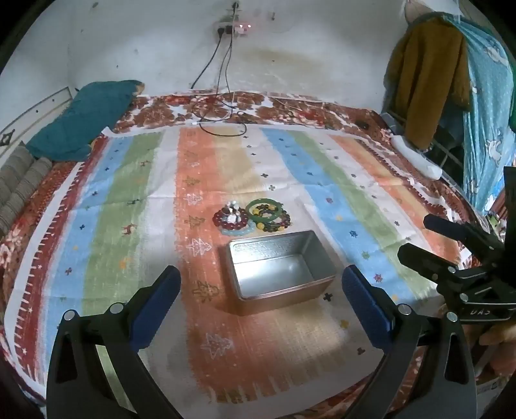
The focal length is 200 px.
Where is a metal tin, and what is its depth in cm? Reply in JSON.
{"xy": [276, 271], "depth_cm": 31.6}
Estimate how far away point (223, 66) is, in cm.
81.8
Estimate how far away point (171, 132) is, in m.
0.62
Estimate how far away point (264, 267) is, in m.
0.32
